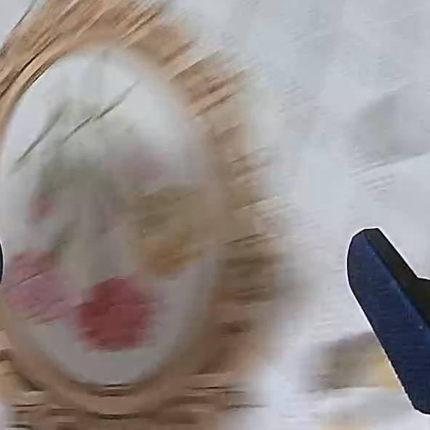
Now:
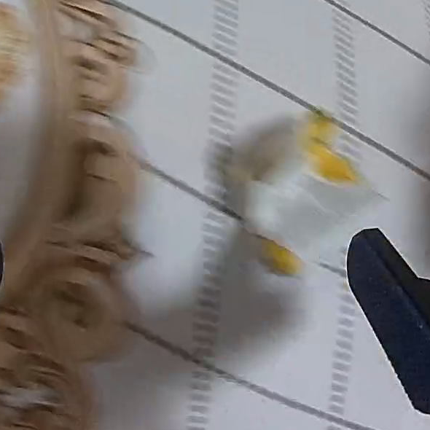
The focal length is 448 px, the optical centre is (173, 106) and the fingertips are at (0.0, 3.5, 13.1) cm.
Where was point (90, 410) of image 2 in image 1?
out of view
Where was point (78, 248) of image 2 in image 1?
[204, 390]
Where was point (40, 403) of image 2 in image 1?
out of view
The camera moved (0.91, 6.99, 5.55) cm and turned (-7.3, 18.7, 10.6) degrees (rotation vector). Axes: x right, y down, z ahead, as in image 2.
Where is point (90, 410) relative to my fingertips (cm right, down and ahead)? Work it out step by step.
Match in image 1: out of view, so can't triangulate
Estimated depth ~ 13.8 cm
Right of the camera ~ -3.1 cm
Down from the camera ~ 11.4 cm
Offset = (right, down, depth) - fingertips = (-3.1, 11.4, 13.8) - (0.0, 3.5, 13.1) = (-3.1, 7.9, 0.7) cm
Is that point where the fingertips would close? no
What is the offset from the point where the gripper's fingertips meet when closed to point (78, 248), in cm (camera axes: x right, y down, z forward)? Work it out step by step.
Match in image 1: (204, 390)
Lens distortion: too large to triangulate
Estimated depth ~ 16.0 cm
Right of the camera ~ -3.6 cm
Down from the camera ~ 5.3 cm
Offset = (right, down, depth) - fingertips = (-3.6, 5.3, 16.0) - (0.0, 3.5, 13.1) = (-3.6, 1.8, 2.9) cm
Is that point where the fingertips would close? no
